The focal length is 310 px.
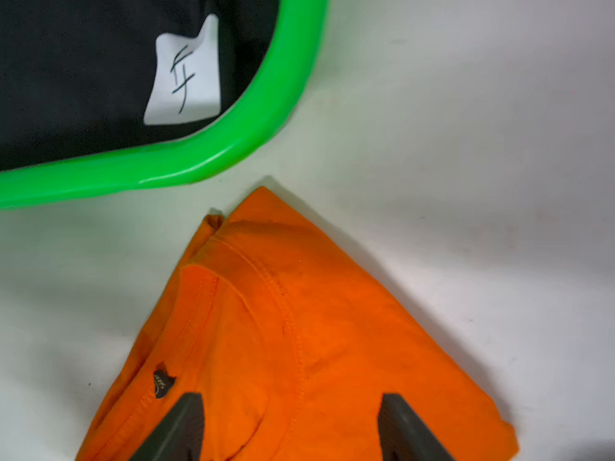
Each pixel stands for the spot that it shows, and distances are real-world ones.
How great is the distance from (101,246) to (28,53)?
0.413 feet

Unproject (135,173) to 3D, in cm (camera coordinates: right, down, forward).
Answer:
(-6.8, -2.1, 11.9)

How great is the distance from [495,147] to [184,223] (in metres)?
0.194

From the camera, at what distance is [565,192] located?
0.169m

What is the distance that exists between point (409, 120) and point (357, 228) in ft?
0.212

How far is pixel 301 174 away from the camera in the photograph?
0.197m

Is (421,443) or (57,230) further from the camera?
(57,230)

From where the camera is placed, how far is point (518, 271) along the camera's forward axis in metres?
0.173

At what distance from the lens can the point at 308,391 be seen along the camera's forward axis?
0.584 feet

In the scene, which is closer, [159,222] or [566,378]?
[566,378]

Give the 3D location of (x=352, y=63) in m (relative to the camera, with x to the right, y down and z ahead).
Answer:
(0.027, -0.094, 0.192)

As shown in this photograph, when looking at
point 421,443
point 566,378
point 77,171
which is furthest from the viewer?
point 566,378

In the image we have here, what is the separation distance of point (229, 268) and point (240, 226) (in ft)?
0.082

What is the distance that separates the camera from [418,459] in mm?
74

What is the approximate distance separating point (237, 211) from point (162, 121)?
63mm

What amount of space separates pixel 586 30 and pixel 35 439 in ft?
1.478

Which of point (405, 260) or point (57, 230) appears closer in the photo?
point (405, 260)

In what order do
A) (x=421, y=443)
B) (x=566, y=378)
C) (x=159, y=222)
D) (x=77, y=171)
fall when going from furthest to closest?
(x=159, y=222) → (x=566, y=378) → (x=77, y=171) → (x=421, y=443)

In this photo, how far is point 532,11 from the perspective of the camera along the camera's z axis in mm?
172

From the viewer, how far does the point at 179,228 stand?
0.215 m

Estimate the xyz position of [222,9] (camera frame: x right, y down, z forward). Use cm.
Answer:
(-4.4, -10.7, 16.0)

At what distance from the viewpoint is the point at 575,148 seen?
167mm

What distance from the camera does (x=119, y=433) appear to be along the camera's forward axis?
202 millimetres
